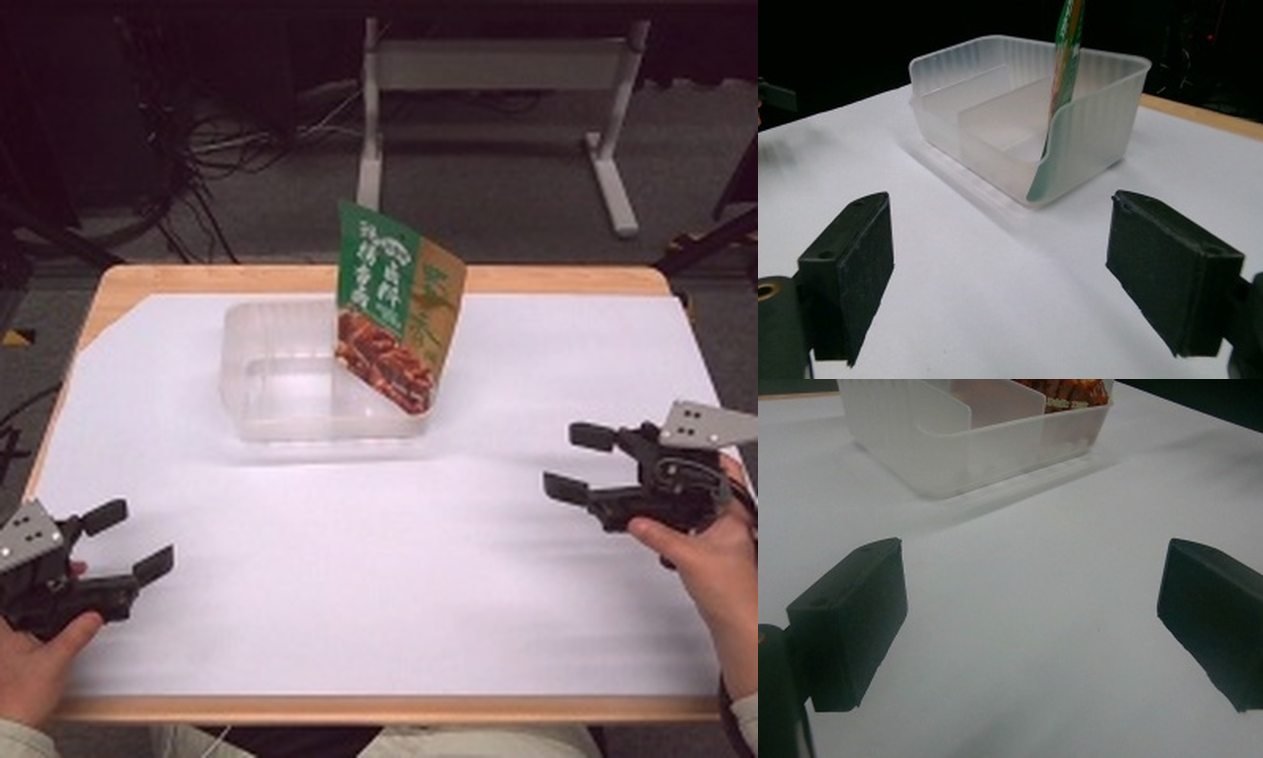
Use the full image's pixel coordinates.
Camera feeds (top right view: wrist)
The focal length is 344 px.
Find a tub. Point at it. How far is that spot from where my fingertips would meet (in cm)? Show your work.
Where the fingertips would meet: pixel (999, 209), depth: about 11.2 cm
Tub: pixel (1102, 111), depth: about 26.6 cm
Forward = object depth - fingertip depth = 26.6 - 11.2 = 15.4 cm
Right of the fingertips: about 9.3 cm
Down from the fingertips: about -6.7 cm
Straight-line distance = sqrt(forward^2 + right^2 + down^2) = sqrt(15.4^2 + 9.3^2 + (-6.7)^2) = 19.2 cm
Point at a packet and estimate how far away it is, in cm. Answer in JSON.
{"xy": [1060, 87], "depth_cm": 24.0}
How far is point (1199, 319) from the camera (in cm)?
7.0
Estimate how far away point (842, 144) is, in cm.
44.9
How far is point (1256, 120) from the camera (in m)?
1.582
